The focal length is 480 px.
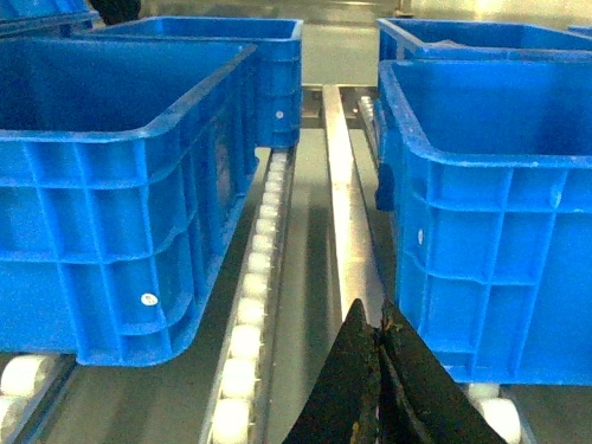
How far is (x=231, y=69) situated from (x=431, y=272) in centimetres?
32.9

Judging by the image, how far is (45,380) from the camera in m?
0.35

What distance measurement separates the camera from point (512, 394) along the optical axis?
12.65 inches

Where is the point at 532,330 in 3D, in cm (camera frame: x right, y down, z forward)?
(14.8, 6.9, 29.0)

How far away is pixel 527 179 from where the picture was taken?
0.786ft

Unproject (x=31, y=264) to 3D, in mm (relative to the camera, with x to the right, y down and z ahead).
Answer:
(-163, 26, 308)

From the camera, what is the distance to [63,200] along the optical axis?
279 mm

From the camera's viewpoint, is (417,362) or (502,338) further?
(502,338)

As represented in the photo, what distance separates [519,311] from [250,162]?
0.43 metres

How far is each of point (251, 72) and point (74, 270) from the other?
407 mm

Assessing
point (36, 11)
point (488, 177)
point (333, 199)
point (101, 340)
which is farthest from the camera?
point (36, 11)

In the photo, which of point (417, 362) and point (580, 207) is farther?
point (580, 207)

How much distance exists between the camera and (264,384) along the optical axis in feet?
1.15

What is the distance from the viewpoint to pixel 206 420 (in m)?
0.32

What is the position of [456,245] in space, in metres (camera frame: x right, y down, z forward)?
(0.091, 0.014, 0.267)

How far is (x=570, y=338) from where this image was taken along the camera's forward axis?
28.9 centimetres

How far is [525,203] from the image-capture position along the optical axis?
24.7 centimetres

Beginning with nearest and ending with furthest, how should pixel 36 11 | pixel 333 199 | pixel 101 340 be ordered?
pixel 101 340
pixel 333 199
pixel 36 11

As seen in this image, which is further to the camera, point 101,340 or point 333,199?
point 333,199

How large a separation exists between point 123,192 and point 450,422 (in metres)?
0.25

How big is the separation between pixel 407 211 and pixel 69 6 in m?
0.87

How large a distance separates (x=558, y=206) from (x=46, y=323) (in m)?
0.33

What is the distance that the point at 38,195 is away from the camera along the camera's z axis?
10.85 inches
